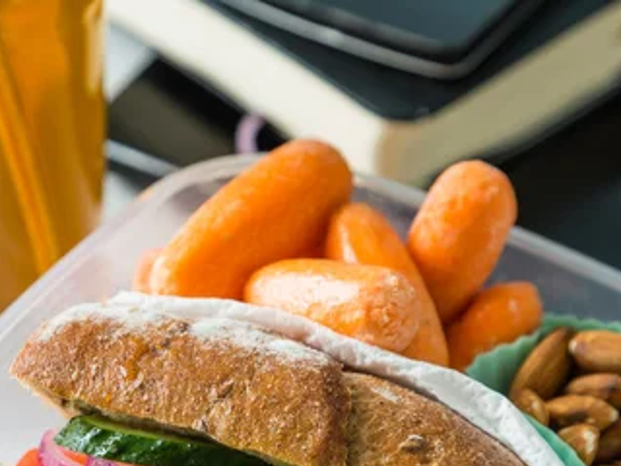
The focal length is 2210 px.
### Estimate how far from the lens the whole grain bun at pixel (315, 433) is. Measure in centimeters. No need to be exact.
Approximately 46 centimeters.

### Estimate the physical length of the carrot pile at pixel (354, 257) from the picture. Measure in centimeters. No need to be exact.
Around 9 centimeters, longest side.

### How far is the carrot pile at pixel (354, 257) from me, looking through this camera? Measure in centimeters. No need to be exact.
Roughly 53 centimeters.

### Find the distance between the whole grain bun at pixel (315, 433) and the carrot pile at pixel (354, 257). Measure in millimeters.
Roughly 79 millimeters in a straight line.

